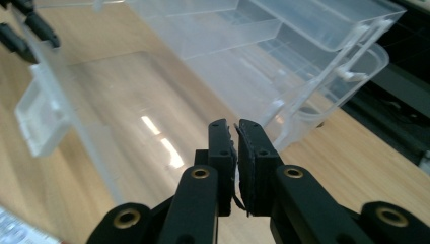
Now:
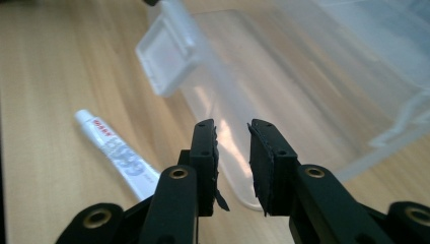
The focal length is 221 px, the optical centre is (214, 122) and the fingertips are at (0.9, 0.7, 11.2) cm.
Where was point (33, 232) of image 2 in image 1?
out of view
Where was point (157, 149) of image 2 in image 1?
[49, 207]
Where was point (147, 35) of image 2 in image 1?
[25, 95]
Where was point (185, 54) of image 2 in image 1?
[54, 116]
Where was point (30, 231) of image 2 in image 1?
out of view
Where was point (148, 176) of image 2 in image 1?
[32, 241]
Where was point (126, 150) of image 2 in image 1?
[3, 219]
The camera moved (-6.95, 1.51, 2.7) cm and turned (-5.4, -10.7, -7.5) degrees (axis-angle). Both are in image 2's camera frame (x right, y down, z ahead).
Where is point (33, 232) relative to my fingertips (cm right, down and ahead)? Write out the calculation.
Same point in image 1: out of view, so can't triangulate
Depth by eye ≈ 16.7 cm
Right of the camera ≈ -13.8 cm
Down from the camera ≈ 8.4 cm
From the fingertips = (right, down, depth) − fingertips = (-13.8, 8.4, 16.7) − (0.9, 0.7, 11.2) = (-14.7, 7.7, 5.5) cm
If I closed now, would that point be between the fingertips? no
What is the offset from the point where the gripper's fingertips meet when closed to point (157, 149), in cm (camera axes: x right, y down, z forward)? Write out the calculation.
Same point in image 1: (49, 207)
Lens distortion: small
Without the rotation = (49, 207) rotated by (5.4, 10.7, 7.5) degrees = (102, 159)
Shift in x = 102 − 157 = -55 px
Pixels from centre = 102 − 214 = -112 px
Depth = (focal length × move right − pixels from centre × move ahead) / shift = (221 × (-6.95) − (-112) × 2.7) / (-55) = (-1535.95 − (-302.4)) / (-55) = -1233.55 / (-55) = 22.4 cm
Right of the camera = (x − centre x) × depth / focal length = (157 − 214) × 22.4 / 221 = -5.8 cm
Down from the camera = (y − centre y) × depth / focal length = (149 − 122) × 22.4 / 221 = 2.7 cm
From the fingertips = (right, down, depth) − fingertips = (-5.8, 2.7, 22.4) − (0.9, 0.7, 11.2) = (-6.7, 2.0, 11.2) cm
If I closed now, would that point be between the fingertips? no
